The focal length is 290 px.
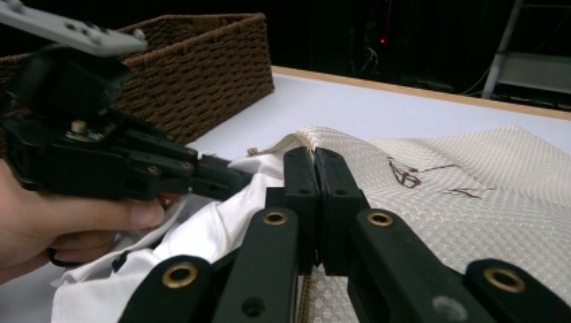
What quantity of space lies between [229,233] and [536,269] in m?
0.179

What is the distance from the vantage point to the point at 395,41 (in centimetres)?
175.3

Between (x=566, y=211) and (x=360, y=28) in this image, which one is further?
(x=360, y=28)

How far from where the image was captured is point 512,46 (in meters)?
1.301

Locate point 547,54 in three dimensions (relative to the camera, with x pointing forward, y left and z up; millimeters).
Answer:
(1231, -1110, 452)

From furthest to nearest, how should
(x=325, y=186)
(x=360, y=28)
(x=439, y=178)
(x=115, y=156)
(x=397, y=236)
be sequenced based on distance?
(x=360, y=28) → (x=439, y=178) → (x=115, y=156) → (x=325, y=186) → (x=397, y=236)

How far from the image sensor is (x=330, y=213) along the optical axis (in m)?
0.079

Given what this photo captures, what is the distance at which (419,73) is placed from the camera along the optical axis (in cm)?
184.2

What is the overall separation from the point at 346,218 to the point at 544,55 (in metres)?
1.653

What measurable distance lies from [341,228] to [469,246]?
0.129 metres

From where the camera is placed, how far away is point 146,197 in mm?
173

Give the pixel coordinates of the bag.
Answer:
(470, 195)

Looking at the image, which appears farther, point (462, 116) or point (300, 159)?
point (462, 116)

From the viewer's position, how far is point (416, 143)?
312 millimetres

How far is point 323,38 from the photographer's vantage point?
1.504 m

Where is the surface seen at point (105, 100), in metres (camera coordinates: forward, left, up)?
(0.163, 0.101, 0.034)

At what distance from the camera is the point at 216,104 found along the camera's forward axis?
409mm

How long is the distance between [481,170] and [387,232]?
26.1cm
